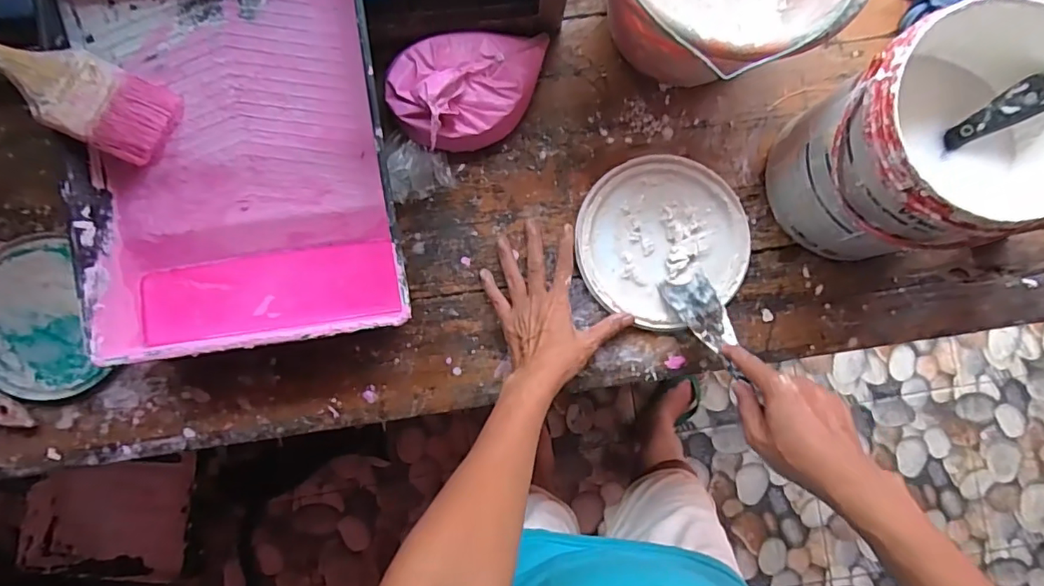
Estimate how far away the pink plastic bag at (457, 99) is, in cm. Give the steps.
Edges: (384, 87), (535, 87)
Physical span ≈ 15.2 cm
Span in the image = 535 - 384 = 151 px
Focal length ≈ 540 px
Distance from the camera = focal length · physical span / span in the image = 540 · 15.2 / 151 = 54.4 cm
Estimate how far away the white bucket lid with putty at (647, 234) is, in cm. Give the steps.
Edges: (575, 242), (751, 242)
Physical span ≈ 18.4 cm
Span in the image = 751 - 575 = 176 px
Distance from the camera = focal length · physical span / span in the image = 540 · 18.4 / 176 = 56.5 cm
